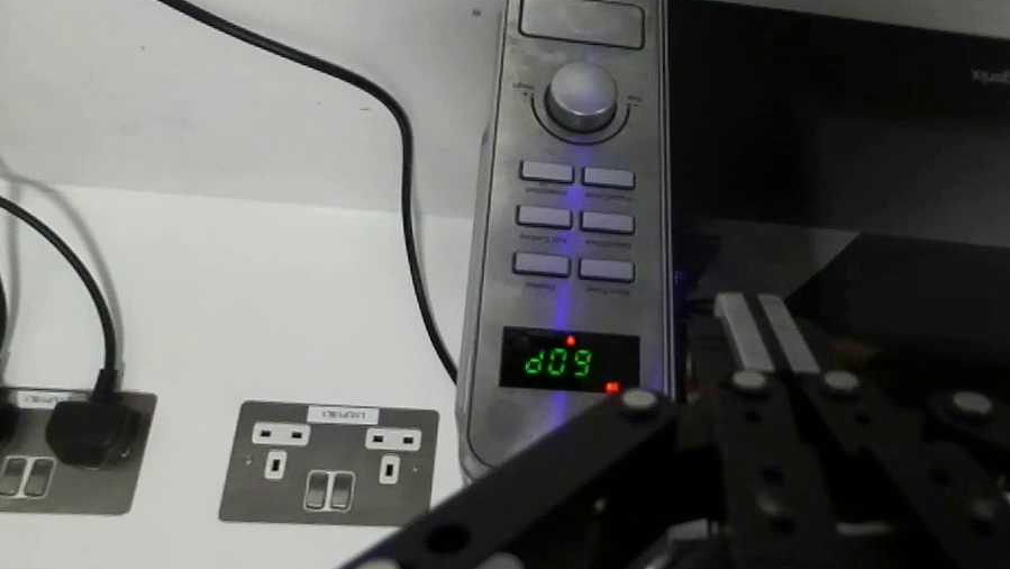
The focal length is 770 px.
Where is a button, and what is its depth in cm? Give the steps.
Location: (528, 262)
Edge pixels: (513, 262), (569, 267)
Span in the image = sqrt((569 - 513)^2 + (267 - 262)^2) = 56 px
Actual span ≈ 2.3 cm
Distance from the camera = focal length * actual span / span in the image = 770 * 2.3 / 56 = 31.6 cm
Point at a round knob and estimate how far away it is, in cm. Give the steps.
Location: (583, 86)
Edge pixels: (546, 93), (616, 102)
Span in the image = sqrt((616 - 546)^2 + (102 - 93)^2) = 71 px
Actual span ≈ 3.1 cm
Distance from the camera = focal length * actual span / span in the image = 770 * 3.1 / 71 = 33.6 cm
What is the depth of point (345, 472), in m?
0.564
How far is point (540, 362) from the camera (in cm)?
29.8
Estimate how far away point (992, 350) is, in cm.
33.7
